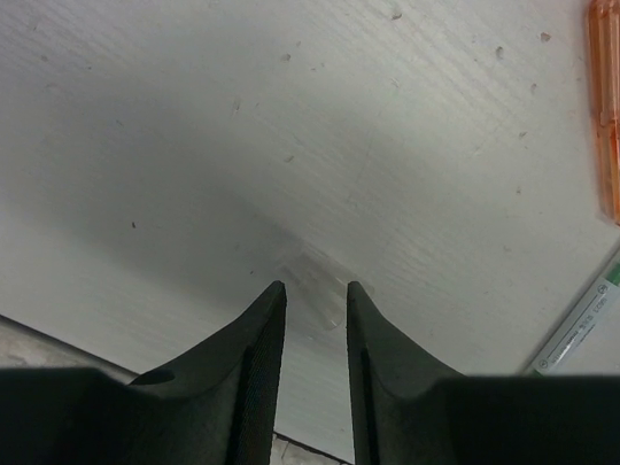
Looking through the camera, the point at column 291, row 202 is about 15.9 cm away.
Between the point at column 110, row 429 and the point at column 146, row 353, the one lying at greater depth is the point at column 146, row 353.
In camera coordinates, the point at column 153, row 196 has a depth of 15.6 cm.
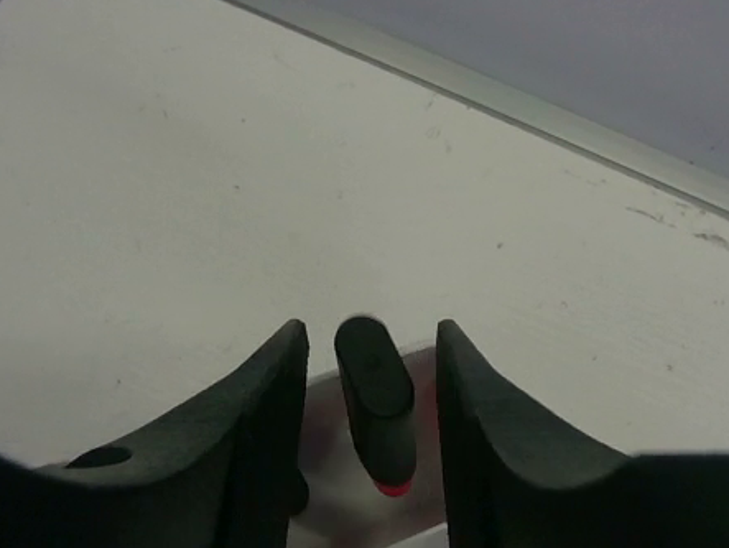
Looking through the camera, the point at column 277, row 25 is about 37.9 cm away.
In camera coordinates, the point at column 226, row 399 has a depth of 10.2 cm.
